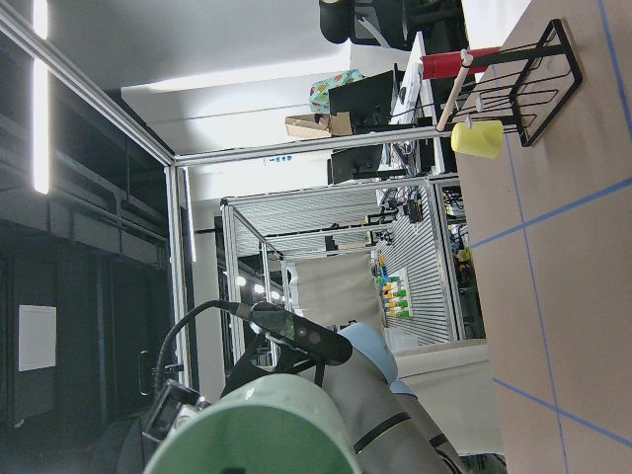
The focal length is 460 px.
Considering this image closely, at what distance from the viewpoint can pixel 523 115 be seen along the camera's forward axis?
953 millimetres

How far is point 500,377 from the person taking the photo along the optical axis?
1311mm

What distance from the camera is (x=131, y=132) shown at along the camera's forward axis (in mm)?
1166

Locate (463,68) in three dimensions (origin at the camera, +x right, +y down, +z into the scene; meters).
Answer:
(0.250, -0.283, 0.773)

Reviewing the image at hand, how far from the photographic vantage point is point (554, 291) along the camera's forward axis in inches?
36.42

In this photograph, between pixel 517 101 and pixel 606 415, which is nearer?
pixel 606 415

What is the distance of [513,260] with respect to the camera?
3.637 feet

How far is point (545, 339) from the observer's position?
99.1 centimetres

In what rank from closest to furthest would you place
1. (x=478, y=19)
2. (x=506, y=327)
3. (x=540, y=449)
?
1. (x=540, y=449)
2. (x=506, y=327)
3. (x=478, y=19)

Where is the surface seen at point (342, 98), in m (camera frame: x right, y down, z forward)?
(0.127, -0.670, 2.226)

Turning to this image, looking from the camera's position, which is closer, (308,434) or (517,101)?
(308,434)

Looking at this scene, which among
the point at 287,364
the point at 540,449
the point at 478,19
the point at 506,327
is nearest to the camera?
the point at 287,364

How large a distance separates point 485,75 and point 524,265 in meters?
0.484

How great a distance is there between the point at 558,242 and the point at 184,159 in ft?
3.767

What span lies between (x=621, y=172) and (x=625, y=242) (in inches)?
4.15

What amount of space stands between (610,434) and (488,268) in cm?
56.7

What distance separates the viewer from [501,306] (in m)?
1.232

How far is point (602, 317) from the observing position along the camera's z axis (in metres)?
0.764

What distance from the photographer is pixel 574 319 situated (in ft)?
2.821

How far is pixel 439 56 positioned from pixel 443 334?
1300 millimetres

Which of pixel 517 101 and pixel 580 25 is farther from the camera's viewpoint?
pixel 517 101

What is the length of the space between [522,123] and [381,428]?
0.762 metres

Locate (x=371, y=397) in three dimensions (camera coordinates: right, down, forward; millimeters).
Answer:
(59, 171, 481)
